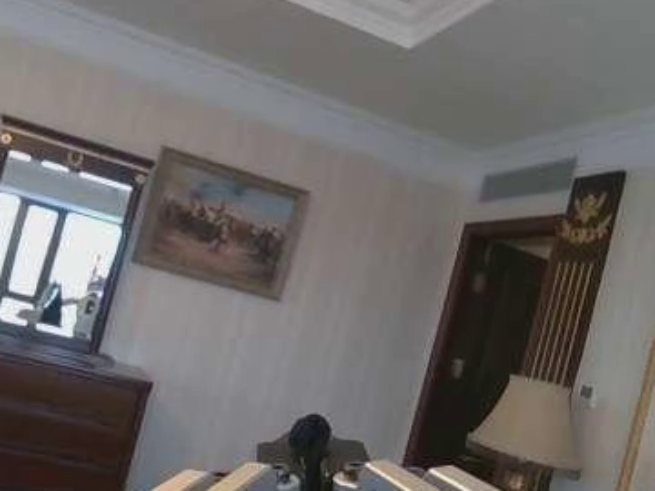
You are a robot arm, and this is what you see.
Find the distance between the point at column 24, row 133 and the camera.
3.15 m
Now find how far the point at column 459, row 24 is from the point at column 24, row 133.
1.92 m
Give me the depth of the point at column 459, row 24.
2.62 m
